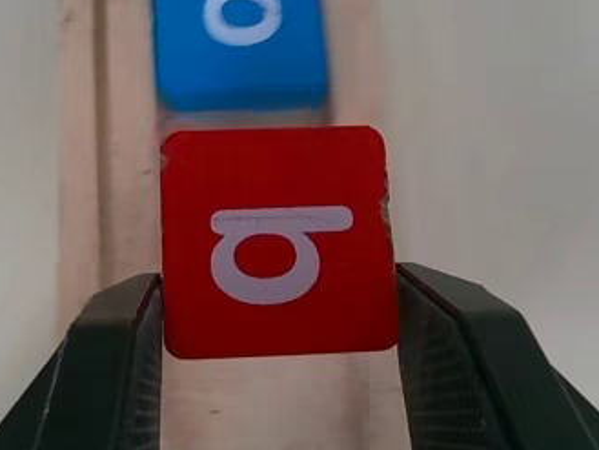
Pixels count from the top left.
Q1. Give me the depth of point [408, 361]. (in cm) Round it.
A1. 9 centimeters

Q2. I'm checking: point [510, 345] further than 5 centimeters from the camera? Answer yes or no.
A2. Yes

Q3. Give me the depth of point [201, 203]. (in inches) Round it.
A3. 4 inches

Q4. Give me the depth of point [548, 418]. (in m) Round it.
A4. 0.07 meters

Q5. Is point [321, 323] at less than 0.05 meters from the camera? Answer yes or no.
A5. No

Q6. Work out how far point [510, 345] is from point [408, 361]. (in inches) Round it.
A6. 1 inch

